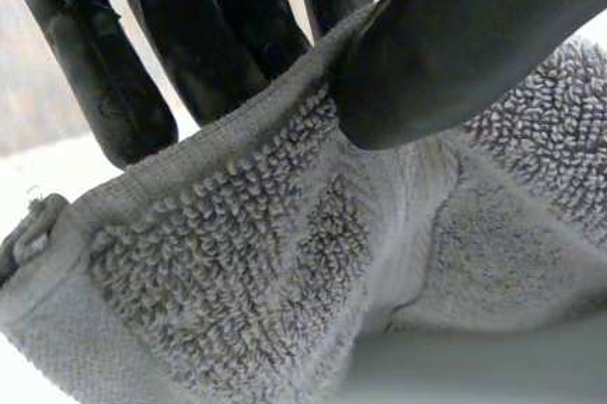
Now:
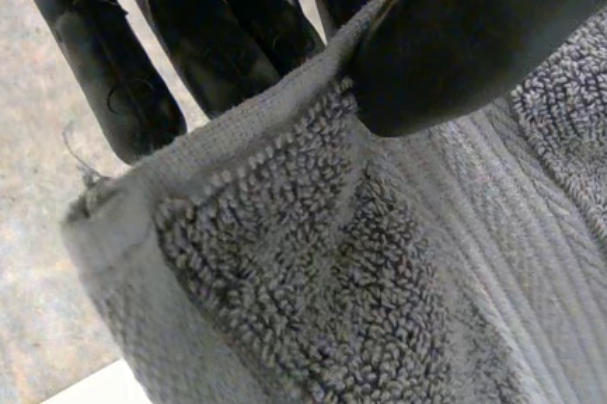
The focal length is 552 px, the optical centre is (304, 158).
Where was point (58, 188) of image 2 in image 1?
out of view
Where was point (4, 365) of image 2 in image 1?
out of view
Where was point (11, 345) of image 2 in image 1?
out of view
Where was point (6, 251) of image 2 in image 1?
out of view
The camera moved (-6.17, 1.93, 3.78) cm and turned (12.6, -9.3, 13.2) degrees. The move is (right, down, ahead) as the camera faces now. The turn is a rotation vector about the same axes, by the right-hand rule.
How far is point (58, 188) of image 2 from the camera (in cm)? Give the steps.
In image 1: out of view, so can't triangulate
Depth ≈ 56.5 cm
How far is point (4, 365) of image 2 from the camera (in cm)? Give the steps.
In image 1: out of view, so can't triangulate
Depth ≈ 56.0 cm
